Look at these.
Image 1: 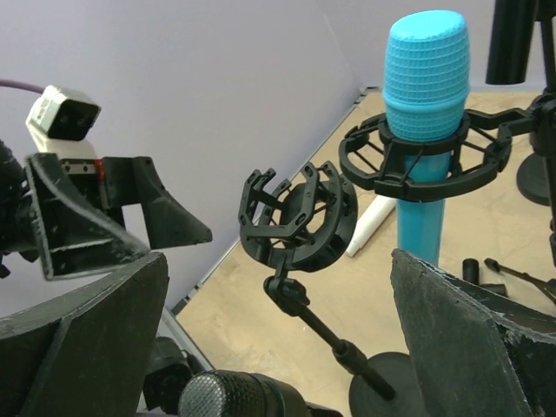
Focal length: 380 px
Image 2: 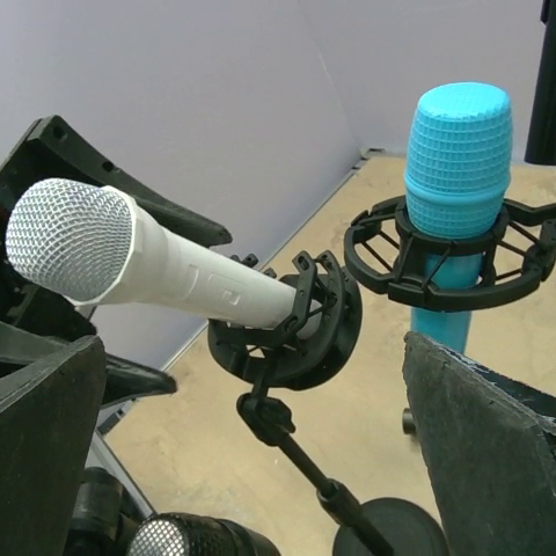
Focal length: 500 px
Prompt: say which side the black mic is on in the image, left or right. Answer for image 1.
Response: right

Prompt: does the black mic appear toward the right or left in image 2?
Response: left

